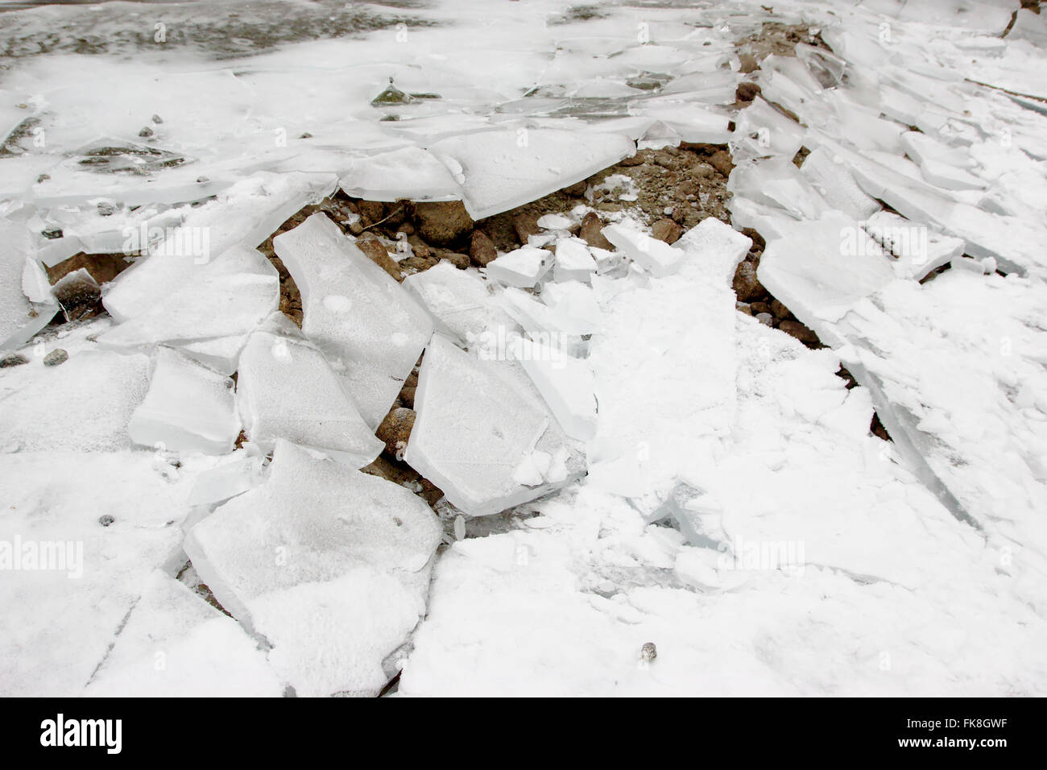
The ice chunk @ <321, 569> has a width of 0.48 meters.
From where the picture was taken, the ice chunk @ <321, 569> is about 1.59 meters away.
